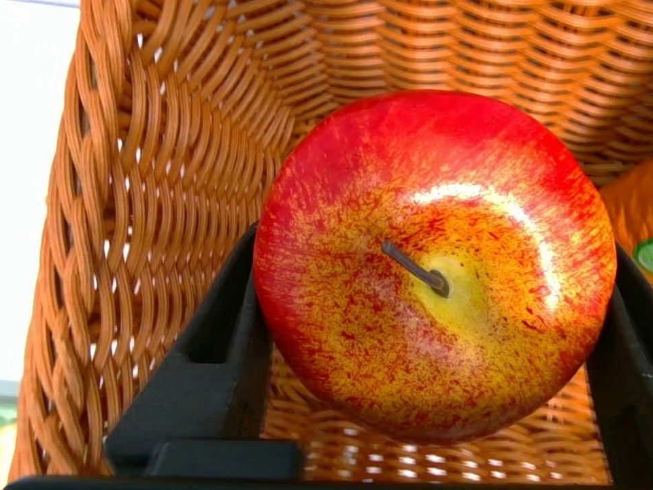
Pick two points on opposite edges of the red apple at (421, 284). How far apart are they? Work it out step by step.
Physical span ≈ 7.0 cm
Edge pixels: (347, 414), (521, 111)
Span in pixels = √((521 - 347)² + (414 - 111)²) = 349 px
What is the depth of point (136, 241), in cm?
12.3
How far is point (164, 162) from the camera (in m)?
0.131
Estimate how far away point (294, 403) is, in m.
0.181
